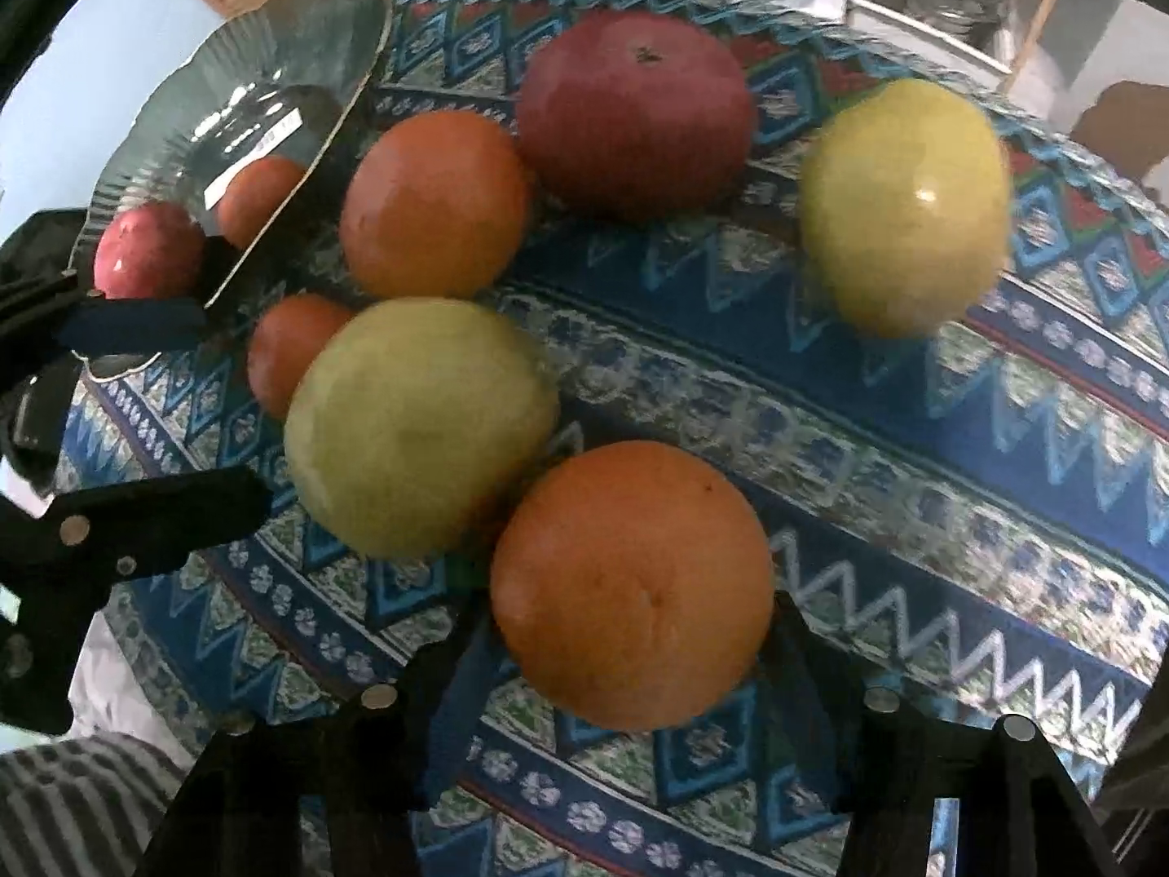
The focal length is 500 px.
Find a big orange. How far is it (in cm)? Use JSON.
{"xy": [633, 584], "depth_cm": 8.9}
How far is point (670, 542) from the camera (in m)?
0.09
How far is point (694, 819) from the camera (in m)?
0.13
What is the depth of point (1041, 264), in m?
0.12
